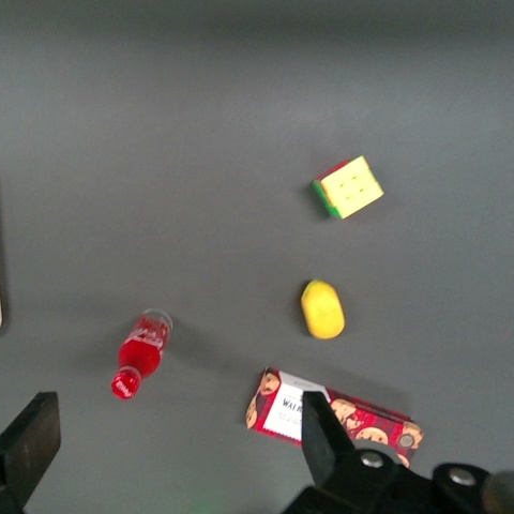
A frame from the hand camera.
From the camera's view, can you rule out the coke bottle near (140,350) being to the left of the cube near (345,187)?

No

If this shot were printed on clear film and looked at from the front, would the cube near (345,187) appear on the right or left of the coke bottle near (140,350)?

Right

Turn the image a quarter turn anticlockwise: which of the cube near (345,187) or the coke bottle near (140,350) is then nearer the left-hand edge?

The cube

